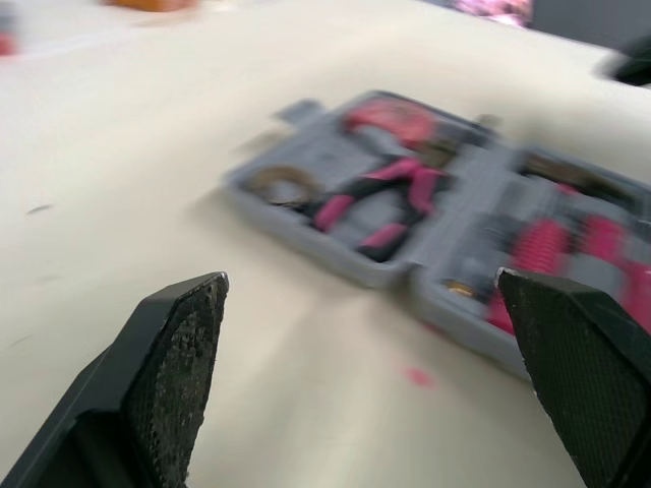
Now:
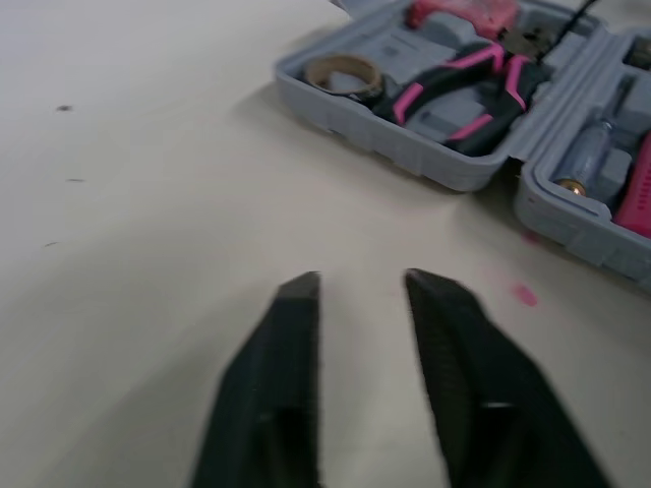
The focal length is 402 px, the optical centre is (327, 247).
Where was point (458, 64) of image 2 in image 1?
[374, 175]
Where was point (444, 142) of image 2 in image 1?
[354, 248]
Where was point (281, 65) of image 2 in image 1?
[229, 175]
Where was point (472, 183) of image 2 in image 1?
[378, 282]
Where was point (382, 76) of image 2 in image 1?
[312, 186]
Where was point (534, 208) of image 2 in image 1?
[423, 305]
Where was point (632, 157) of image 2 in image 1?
[511, 256]
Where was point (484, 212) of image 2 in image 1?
[391, 304]
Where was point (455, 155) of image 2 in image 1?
[361, 260]
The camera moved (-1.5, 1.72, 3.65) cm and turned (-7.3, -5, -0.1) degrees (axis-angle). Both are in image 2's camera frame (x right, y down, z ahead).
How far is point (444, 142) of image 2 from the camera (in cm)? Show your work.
In image 1: (354, 248)
Lens distortion: small
Without the rotation = (354, 248) rotated by (7.3, 5, 0.1) degrees = (390, 196)
Parallax in x = 390 − 444 = -54 px
Pixels from centre = 390 − 327 = 63 px
Depth = (focal length × move right − pixels from centre × move ahead) / parallax = (402 × (-1.5) − 63 × 3.65) / (-54) = (-603 − 229.95) / (-54) = -832.95 / (-54) = 15.4 cm
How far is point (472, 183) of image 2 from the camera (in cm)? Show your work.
In image 1: (378, 282)
Lens distortion: small
Without the rotation = (378, 282) rotated by (7.3, 5, 0.1) degrees = (414, 231)
Parallax in x = 414 − 472 = -58 px
Pixels from centre = 414 − 327 = 87 px
Depth = (focal length × move right − pixels from centre × move ahead) / parallax = (402 × (-1.5) − 87 × 3.65) / (-58) = (-603 − 317.55) / (-58) = -920.55 / (-58) = 15.9 cm
